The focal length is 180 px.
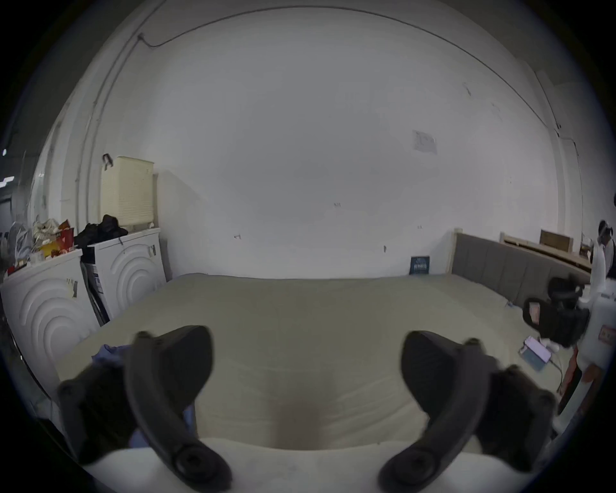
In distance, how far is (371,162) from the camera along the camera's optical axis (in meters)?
1.035

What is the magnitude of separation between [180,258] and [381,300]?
137.0 centimetres

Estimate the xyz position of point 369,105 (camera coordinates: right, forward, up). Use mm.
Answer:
(409, 945, 961)

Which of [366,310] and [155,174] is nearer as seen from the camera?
[366,310]

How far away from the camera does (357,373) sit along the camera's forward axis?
0.405 m

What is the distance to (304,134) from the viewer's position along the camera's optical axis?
99.5cm

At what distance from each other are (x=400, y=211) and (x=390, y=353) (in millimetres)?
925

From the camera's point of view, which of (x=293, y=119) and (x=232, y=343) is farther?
(x=293, y=119)

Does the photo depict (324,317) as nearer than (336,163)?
Yes

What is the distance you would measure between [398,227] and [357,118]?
77.4 centimetres

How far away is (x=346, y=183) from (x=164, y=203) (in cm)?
131.3

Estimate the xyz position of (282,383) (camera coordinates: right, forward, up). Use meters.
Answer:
(-0.066, 0.379, -0.347)

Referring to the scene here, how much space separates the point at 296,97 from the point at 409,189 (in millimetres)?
978

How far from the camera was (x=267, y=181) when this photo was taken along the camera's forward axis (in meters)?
1.056

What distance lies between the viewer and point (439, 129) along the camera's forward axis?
96.6cm

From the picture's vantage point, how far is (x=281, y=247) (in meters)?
1.140

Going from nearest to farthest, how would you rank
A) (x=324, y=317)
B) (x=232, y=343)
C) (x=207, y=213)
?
(x=232, y=343), (x=324, y=317), (x=207, y=213)

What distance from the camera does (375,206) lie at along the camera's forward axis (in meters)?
1.094

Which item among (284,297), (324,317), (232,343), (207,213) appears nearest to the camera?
(232,343)

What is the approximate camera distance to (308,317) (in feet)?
2.279

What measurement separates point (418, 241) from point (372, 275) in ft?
1.364

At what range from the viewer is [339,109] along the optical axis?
955mm

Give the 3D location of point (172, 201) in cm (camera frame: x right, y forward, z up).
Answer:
(-99.7, 106.3, 33.3)
